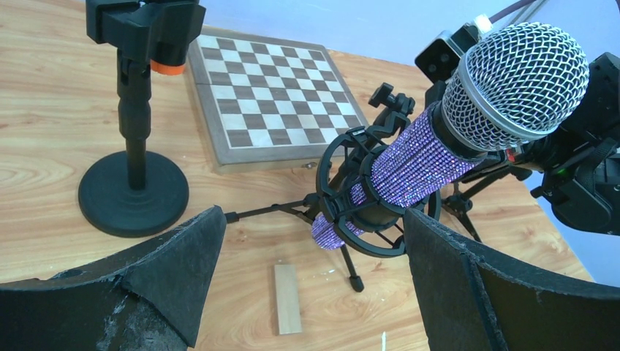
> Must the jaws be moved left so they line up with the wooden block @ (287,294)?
Yes
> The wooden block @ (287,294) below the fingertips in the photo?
Yes.
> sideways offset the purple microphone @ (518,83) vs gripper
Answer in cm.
Just about 9.1 cm to the right.
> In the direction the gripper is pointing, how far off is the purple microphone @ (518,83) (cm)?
Approximately 4.0 cm.
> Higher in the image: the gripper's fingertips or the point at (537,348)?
In the image, the gripper's fingertips appear higher than the point at (537,348).
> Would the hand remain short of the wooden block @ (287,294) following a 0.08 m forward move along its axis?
No
